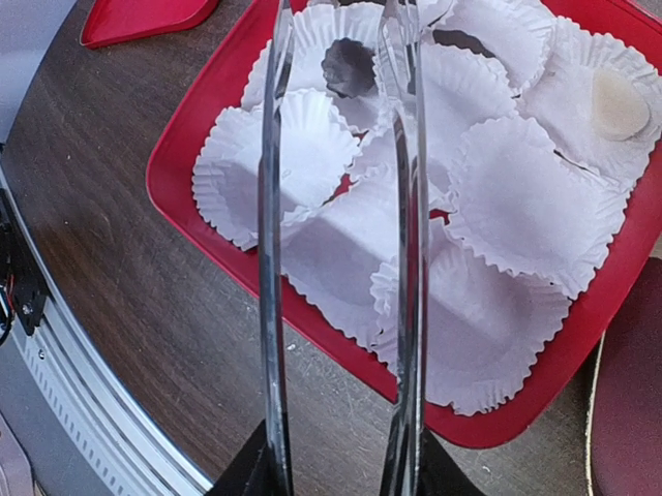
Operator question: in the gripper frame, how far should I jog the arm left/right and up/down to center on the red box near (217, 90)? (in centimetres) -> 5.7 to the left, 9.4 up
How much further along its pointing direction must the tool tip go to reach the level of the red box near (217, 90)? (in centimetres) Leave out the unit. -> 9.8
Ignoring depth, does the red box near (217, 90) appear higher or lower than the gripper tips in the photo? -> higher
